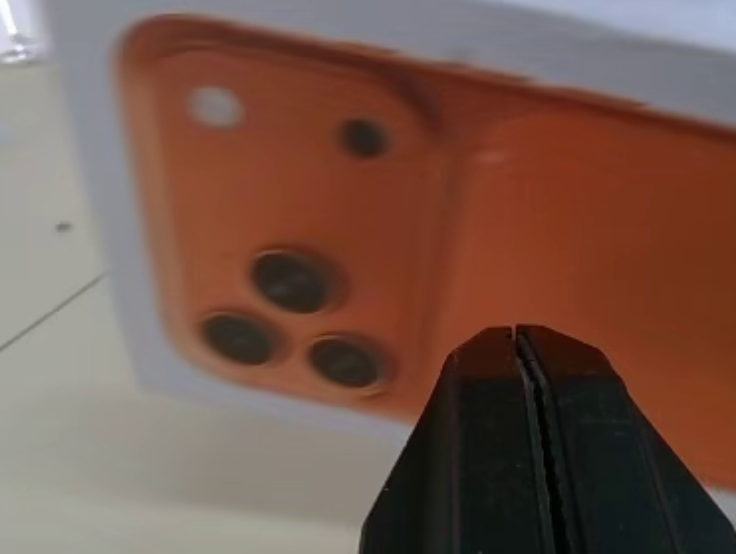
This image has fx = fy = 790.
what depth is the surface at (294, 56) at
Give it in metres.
0.106 m
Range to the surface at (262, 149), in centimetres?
11.7 cm
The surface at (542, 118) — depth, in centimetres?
10.2 cm
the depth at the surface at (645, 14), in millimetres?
94 mm
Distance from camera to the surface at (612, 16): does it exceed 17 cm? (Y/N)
N
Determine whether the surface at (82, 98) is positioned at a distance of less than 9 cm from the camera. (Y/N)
N
